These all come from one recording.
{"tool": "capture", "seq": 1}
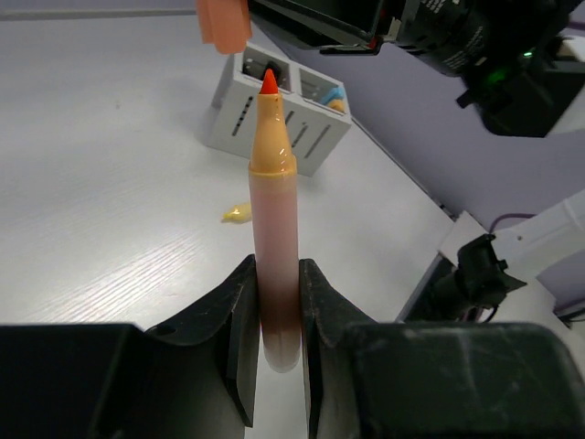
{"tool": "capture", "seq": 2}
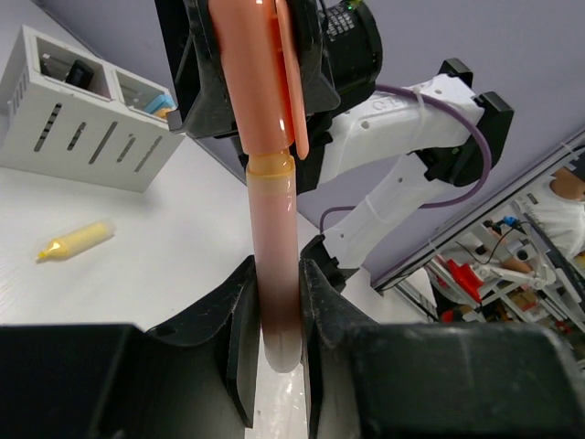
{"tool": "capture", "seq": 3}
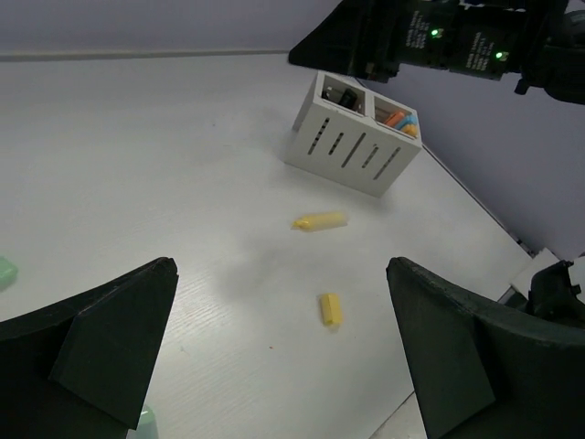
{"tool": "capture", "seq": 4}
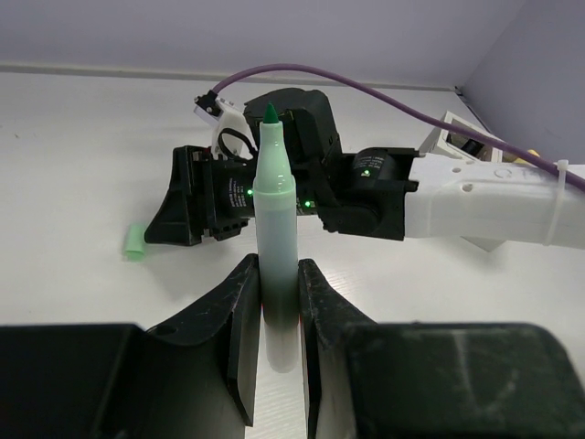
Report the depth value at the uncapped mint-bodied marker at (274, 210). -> around 11 centimetres
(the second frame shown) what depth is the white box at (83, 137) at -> around 43 centimetres
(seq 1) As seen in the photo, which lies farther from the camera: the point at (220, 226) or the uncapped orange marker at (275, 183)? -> the point at (220, 226)
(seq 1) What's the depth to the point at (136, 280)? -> around 39 centimetres
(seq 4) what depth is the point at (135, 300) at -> around 39 centimetres
